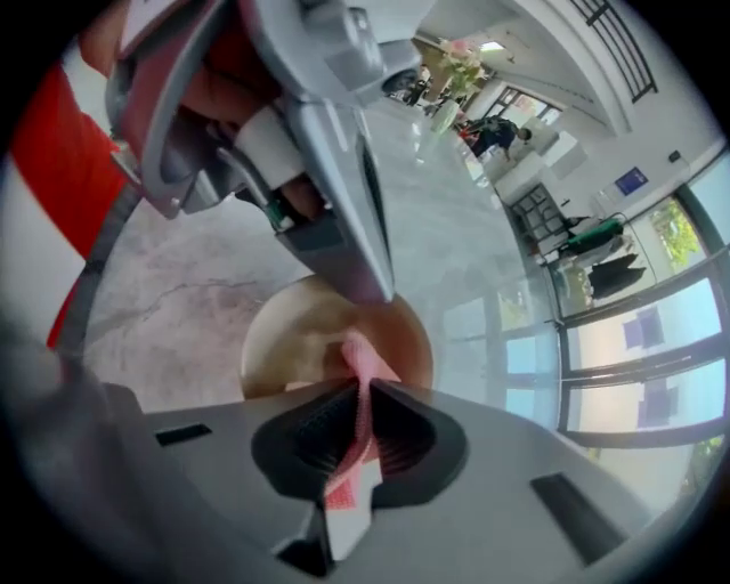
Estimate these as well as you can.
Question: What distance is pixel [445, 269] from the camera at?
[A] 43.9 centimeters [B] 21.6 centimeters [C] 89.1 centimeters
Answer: [B]

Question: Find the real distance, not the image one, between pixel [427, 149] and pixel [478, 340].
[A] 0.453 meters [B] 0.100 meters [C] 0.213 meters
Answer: [A]

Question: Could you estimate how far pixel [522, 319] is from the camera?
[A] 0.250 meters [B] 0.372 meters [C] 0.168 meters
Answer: [A]

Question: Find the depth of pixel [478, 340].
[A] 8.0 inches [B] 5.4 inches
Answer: [A]

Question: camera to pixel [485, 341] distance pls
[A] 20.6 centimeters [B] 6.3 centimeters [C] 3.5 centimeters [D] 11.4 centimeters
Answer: [A]

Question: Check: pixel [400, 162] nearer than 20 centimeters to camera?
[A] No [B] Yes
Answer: [A]

